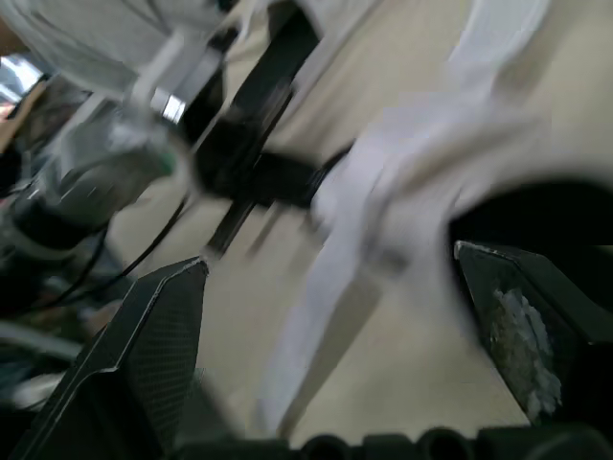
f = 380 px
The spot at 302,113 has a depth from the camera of 345 millimeters.
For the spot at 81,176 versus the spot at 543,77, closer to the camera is the spot at 543,77.
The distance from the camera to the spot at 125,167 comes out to 269 millimeters.
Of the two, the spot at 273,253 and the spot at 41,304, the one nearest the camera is the spot at 273,253.
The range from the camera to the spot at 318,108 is 334 millimeters.
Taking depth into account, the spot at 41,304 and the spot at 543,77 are 411 millimeters apart.
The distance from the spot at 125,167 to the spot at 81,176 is 30 millimeters.
